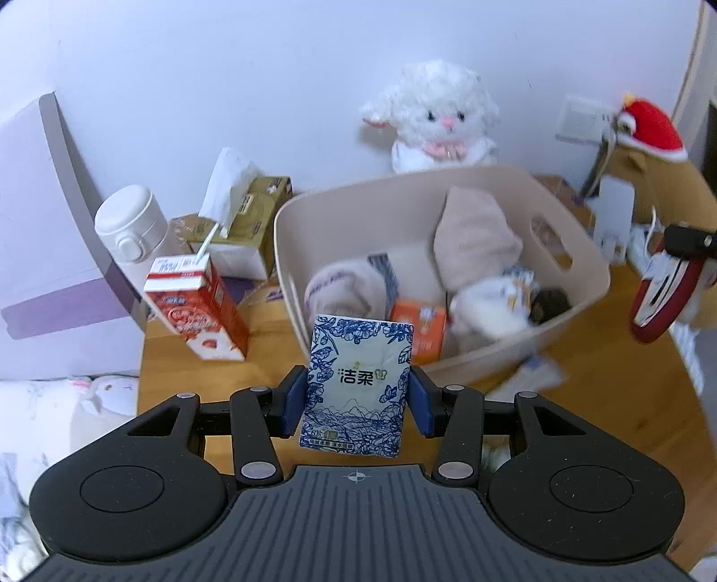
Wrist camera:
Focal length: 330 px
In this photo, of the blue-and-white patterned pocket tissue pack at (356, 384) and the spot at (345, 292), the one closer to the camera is the blue-and-white patterned pocket tissue pack at (356, 384).
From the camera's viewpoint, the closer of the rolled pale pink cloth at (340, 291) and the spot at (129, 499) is the spot at (129, 499).
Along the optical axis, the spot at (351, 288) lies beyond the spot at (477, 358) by 0.045m.
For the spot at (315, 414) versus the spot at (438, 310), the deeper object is the spot at (438, 310).
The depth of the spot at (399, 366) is 0.129m.
